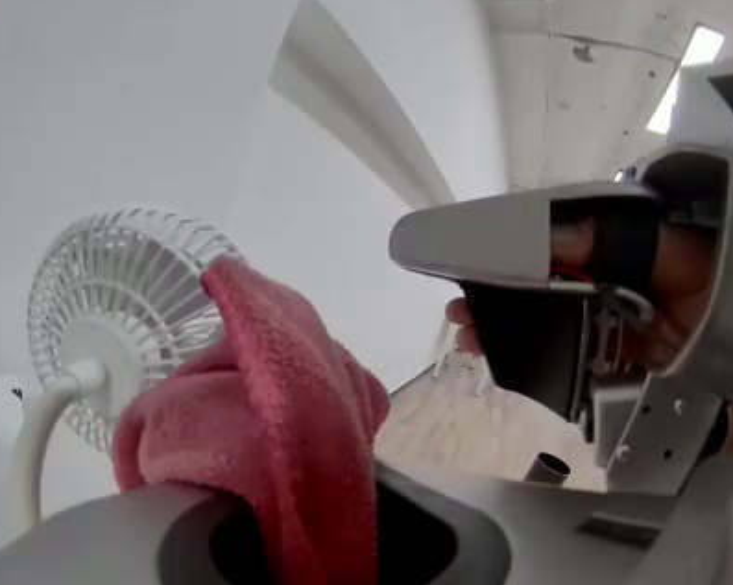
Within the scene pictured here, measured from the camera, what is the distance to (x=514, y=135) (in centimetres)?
307.6

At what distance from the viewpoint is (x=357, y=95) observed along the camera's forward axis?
2.542 ft

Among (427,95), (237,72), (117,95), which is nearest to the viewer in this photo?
(117,95)

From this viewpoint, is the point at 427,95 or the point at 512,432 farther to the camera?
the point at 512,432

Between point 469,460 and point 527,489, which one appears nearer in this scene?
point 527,489

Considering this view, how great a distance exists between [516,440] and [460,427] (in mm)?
530

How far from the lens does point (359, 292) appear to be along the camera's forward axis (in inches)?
47.19

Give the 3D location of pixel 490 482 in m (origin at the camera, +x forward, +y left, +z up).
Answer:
(0.069, -0.037, -0.054)

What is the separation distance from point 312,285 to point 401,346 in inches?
46.59

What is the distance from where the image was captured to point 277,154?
643 millimetres

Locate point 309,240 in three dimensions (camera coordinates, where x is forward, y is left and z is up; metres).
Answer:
(0.839, 0.172, 0.161)

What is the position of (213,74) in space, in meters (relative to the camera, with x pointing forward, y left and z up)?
(0.293, 0.196, 0.307)

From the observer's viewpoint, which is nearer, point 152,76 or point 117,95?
point 117,95

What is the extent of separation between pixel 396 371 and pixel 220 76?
2.00 meters

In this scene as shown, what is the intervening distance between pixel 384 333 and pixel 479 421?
1290 mm

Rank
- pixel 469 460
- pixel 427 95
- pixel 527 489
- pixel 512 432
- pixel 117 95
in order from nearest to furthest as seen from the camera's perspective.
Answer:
pixel 527 489
pixel 117 95
pixel 427 95
pixel 469 460
pixel 512 432

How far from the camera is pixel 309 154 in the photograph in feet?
2.42

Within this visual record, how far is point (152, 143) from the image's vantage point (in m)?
0.26

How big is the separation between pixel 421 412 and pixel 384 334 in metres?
0.82

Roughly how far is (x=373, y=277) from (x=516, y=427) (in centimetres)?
202.4

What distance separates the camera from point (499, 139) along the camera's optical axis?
2.49 meters

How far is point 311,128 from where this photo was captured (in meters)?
0.71

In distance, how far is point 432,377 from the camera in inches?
110.05
